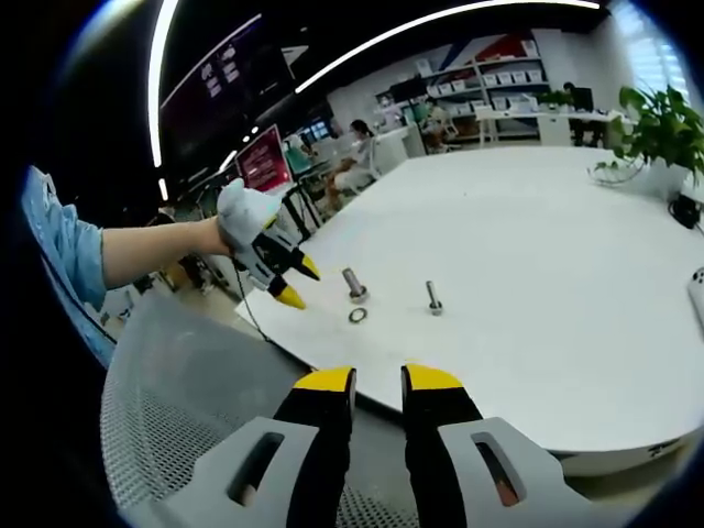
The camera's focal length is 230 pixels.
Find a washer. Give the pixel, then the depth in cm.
(360,315), 40.0 cm
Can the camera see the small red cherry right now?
No
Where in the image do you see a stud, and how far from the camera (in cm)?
(355,285), 42.3 cm
